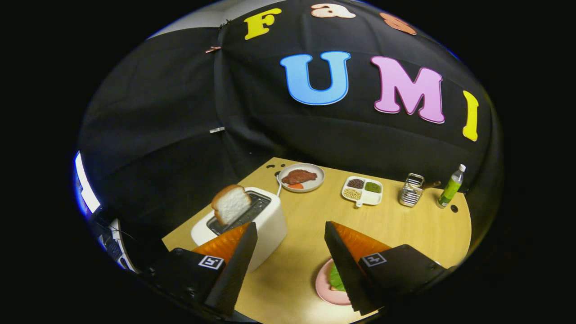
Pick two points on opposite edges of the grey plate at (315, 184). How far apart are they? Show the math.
True size ≈ 20.8 cm
Opposite edges: (276, 177), (324, 177)
Size in pixels = 324 - 276 = 48 px
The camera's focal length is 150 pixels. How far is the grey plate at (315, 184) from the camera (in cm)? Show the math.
Depth = focal length × true size / size in pixels = 150 × 20.8 / 48 = 65.0 cm
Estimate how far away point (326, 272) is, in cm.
25.3
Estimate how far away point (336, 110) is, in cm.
58.9
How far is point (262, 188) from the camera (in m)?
0.617
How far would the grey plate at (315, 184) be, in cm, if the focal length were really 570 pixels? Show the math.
Depth = focal length × true size / size in pixels = 570 × 20.8 / 48 = 247.0 cm
